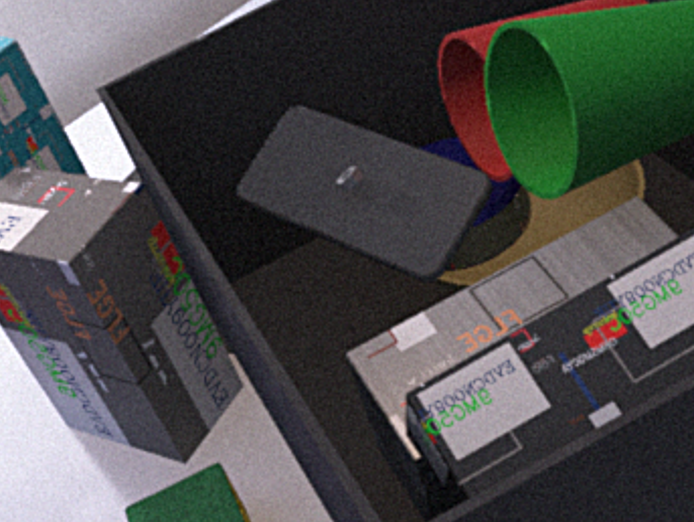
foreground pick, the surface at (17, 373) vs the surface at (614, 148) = The surface at (614, 148)
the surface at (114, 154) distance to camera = 38.1 inches
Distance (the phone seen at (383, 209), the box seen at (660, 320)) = 8.7 inches
